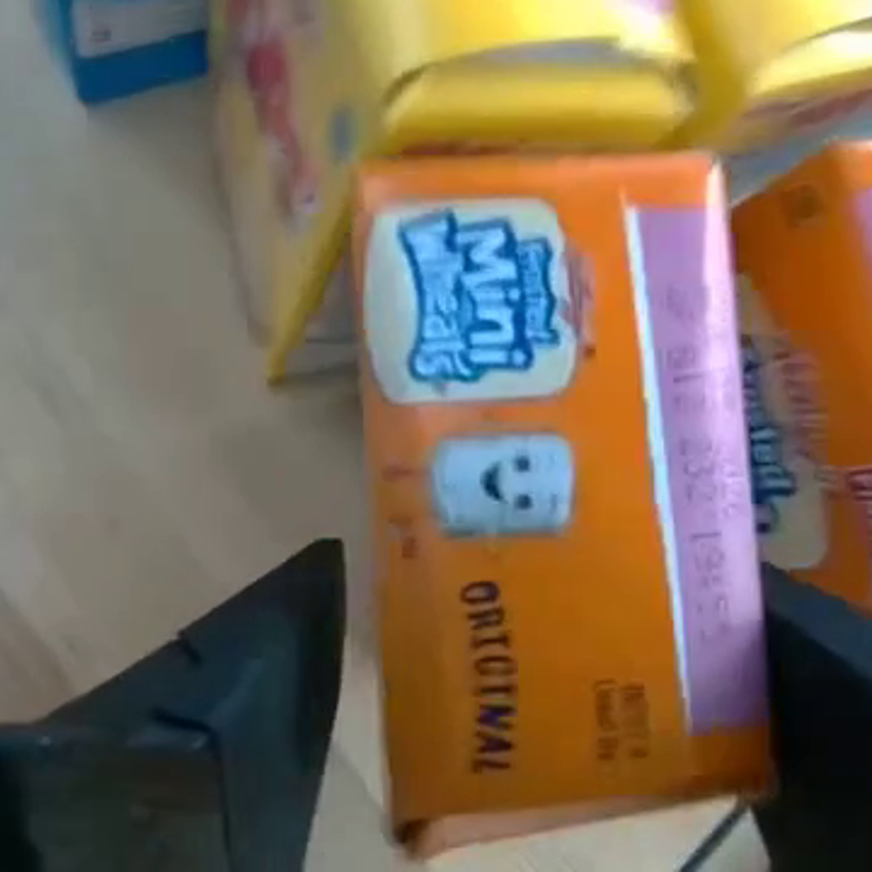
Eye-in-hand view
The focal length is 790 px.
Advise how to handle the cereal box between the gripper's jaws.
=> Grip it gently by its two opposite sides, since thin cardboard can crush under too much force.
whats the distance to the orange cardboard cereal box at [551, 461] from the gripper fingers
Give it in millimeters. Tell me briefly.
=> roughly 36 millimetres
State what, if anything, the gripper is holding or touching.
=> The jaws are on either side of an orange Frosted Mini Wheats box, but it isn't clear whether they are gripping it.
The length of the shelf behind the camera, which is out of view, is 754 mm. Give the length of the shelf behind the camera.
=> The shelf behind the camera is 754 mm long.
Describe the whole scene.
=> Several small, colourful boxes sit on a light wood-like surface, seen from above between two dark gripper jaws. An orange Frosted Mini Wheats box is in the middle, with another orange box to its right. Yellow boxes are behind it, and part of a blue box shows at the top left.
